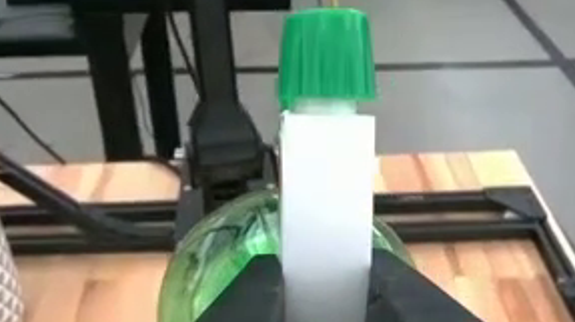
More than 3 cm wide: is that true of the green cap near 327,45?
No.
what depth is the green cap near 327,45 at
9.6 cm.
